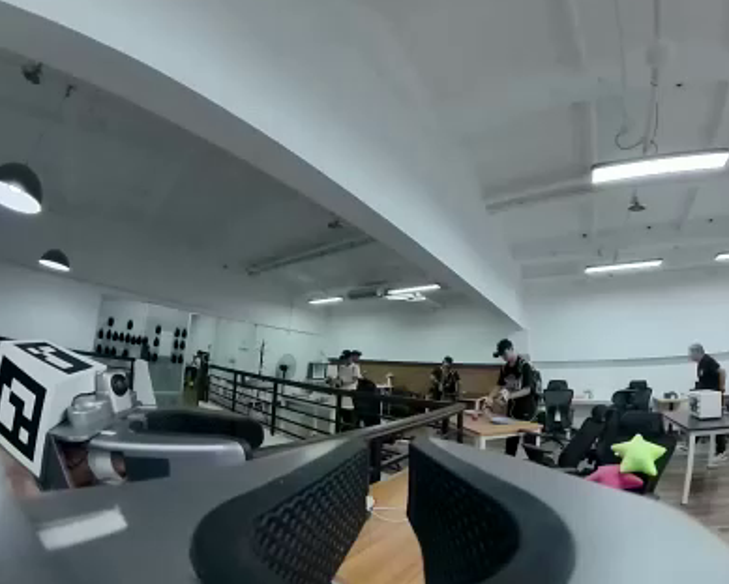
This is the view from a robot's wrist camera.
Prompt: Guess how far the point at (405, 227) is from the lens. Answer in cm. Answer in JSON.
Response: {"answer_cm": 180.6}

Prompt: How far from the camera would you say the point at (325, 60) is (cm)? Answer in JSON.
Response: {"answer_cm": 135.7}

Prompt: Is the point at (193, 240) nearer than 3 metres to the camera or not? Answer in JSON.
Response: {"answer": false}

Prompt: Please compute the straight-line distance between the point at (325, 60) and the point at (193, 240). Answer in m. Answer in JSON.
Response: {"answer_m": 5.498}

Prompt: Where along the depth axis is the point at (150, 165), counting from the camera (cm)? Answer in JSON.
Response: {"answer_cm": 331.1}

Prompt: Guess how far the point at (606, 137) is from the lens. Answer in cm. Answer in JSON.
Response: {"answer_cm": 225.1}

